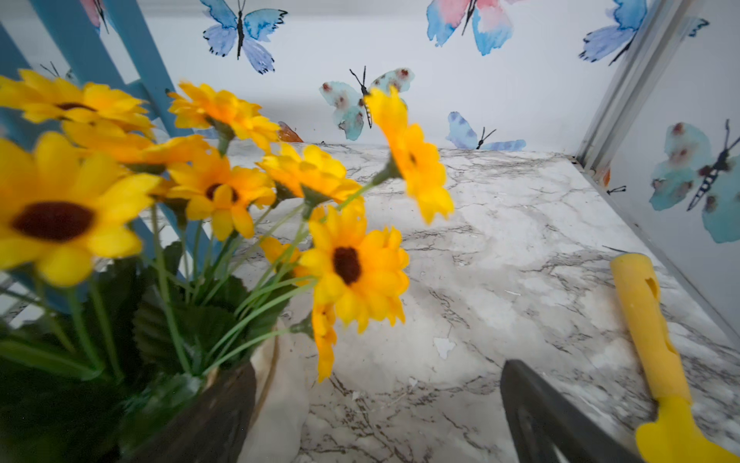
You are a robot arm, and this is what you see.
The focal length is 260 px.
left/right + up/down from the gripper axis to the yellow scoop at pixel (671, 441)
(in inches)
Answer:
7 inches to the right and 3 inches down
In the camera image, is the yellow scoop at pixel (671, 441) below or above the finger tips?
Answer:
below
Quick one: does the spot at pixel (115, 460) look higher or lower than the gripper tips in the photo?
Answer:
lower
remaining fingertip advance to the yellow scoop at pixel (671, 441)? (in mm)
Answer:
19 millimeters
